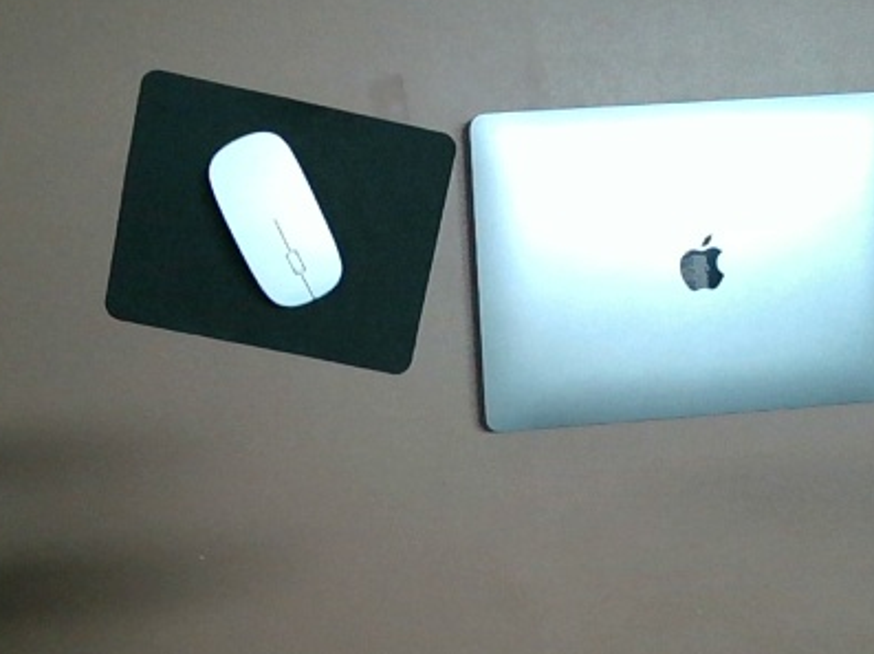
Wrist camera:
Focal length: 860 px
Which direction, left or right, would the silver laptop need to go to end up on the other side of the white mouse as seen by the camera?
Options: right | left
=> left
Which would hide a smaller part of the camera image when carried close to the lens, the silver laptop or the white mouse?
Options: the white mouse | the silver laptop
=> the white mouse
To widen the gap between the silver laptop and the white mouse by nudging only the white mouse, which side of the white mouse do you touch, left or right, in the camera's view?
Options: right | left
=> right
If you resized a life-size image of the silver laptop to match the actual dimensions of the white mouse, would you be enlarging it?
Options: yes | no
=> no
